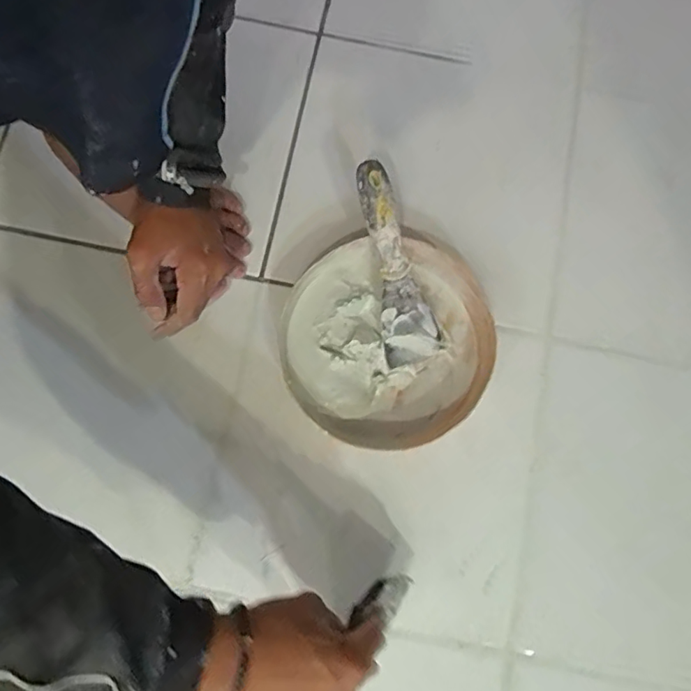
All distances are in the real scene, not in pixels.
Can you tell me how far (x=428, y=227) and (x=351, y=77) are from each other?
19.6 centimetres

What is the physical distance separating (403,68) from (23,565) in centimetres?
57.8

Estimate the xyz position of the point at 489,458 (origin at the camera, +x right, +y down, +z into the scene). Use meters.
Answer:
(0.143, 0.113, 0.514)

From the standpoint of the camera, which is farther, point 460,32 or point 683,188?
point 460,32

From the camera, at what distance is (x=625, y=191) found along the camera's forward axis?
534mm

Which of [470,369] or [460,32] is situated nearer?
[470,369]

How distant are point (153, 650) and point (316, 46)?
59.1 centimetres

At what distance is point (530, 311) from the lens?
20.91 inches

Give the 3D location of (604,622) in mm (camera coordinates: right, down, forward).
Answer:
(237, 254, 475)

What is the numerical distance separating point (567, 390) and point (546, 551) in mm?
158

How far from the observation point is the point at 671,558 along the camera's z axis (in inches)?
18.94

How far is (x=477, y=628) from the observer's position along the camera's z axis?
1.547 feet

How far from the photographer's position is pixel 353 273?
512mm

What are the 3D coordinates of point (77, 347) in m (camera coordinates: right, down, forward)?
(-0.261, 0.002, 0.506)

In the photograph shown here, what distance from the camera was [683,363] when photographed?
0.518 meters

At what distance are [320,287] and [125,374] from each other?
8.14 inches

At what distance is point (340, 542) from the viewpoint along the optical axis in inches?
18.85

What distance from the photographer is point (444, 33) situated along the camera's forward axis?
2.008ft

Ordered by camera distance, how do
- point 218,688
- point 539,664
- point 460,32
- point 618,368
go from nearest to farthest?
point 218,688
point 539,664
point 618,368
point 460,32

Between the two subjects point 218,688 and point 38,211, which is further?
point 38,211

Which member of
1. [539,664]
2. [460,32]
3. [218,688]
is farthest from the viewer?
[460,32]

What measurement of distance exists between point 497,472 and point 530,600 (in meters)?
0.118

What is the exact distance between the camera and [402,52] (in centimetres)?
59.2
